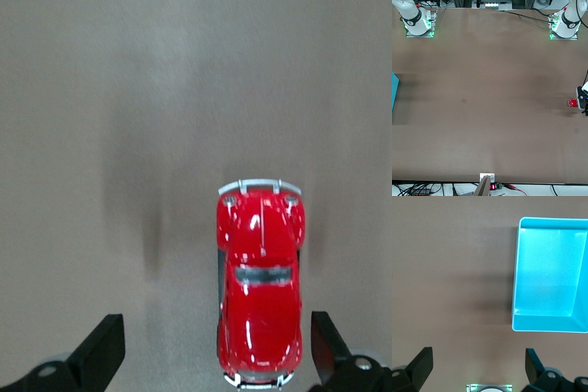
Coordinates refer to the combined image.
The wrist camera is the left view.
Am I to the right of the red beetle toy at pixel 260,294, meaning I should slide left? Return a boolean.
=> False
